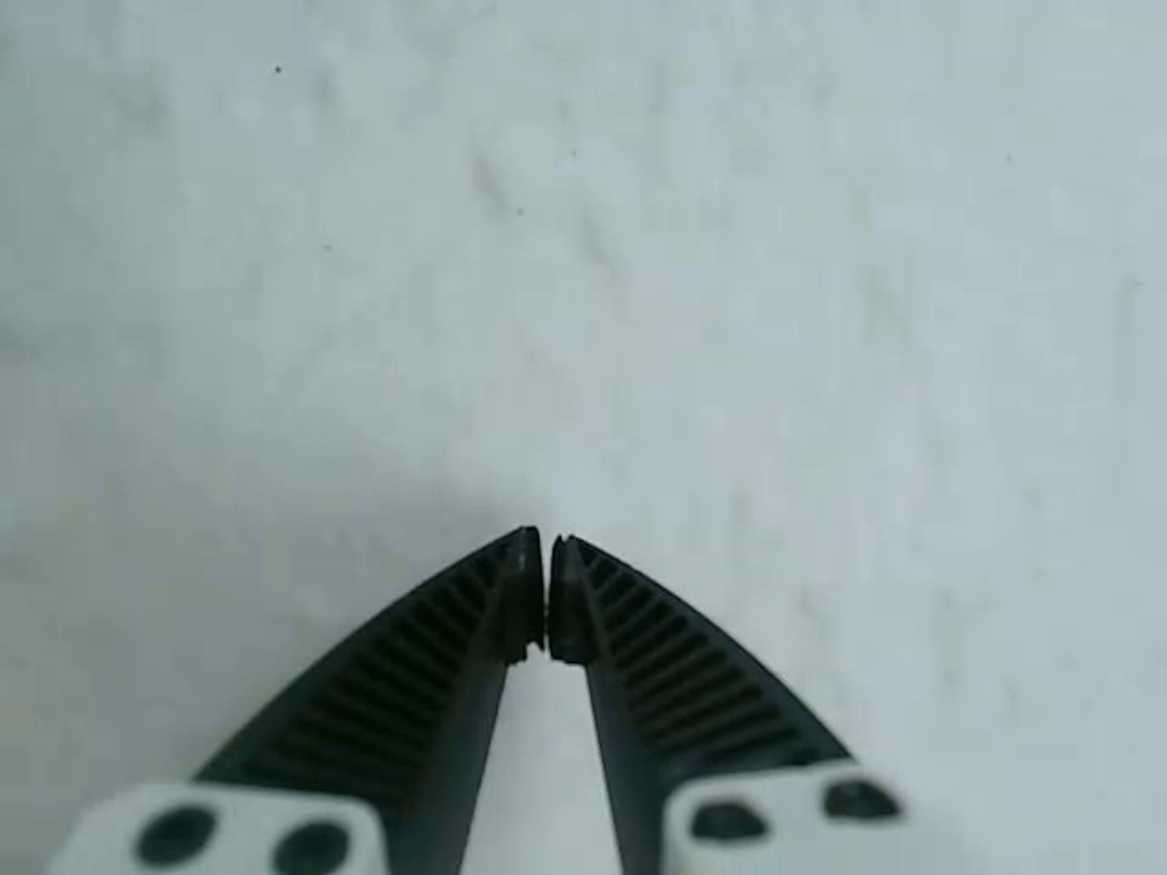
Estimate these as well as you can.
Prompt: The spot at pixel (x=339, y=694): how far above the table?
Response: It's 35mm up.

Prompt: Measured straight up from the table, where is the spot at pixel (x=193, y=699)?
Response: It's 0mm up.

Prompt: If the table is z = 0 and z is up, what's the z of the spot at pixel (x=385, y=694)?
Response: Its height is 35mm.

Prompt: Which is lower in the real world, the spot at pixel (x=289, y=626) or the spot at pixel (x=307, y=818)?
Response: It's the spot at pixel (x=289, y=626).

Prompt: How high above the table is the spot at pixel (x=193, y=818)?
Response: Its height is 52mm.

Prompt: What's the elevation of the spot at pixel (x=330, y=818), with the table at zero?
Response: Its height is 54mm.

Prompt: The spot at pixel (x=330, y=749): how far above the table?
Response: Its height is 42mm.

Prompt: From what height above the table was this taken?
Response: The camera is at 129mm.

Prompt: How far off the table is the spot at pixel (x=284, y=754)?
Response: Its height is 42mm.

